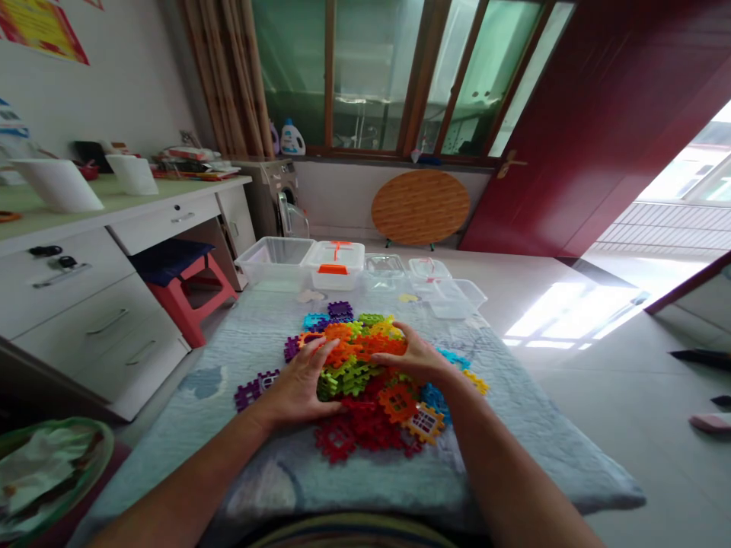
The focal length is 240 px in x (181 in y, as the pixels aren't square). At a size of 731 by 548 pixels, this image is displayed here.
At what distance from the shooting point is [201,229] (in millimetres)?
983

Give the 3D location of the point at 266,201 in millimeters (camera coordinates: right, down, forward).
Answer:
(-594, -584, 1385)

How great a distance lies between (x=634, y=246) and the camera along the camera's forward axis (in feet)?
10.553

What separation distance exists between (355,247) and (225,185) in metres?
0.802

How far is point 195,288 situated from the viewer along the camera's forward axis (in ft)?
4.158

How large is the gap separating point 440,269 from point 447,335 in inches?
9.72

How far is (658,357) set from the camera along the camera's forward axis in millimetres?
1379

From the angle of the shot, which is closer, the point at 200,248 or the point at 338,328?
the point at 338,328

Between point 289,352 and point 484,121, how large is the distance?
8.110 ft

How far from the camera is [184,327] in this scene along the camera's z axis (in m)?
0.910

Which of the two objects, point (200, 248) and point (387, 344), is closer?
point (387, 344)

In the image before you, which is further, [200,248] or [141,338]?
[200,248]

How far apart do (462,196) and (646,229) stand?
2701 millimetres

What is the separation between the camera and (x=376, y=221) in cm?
213.2

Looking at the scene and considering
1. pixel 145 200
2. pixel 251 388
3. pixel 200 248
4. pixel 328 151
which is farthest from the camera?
pixel 328 151

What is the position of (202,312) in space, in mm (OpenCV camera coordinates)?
(-686, 215, 969)

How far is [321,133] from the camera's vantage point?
5.809ft

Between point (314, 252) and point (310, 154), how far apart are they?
174.2 centimetres

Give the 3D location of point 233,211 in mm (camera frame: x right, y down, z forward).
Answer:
(-648, -410, 1122)

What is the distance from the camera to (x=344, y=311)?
56.2 centimetres

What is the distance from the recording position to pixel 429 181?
1.887m

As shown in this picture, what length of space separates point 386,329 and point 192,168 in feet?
3.993

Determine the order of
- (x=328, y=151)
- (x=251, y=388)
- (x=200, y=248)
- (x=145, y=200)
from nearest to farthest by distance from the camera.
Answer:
(x=251, y=388), (x=145, y=200), (x=200, y=248), (x=328, y=151)
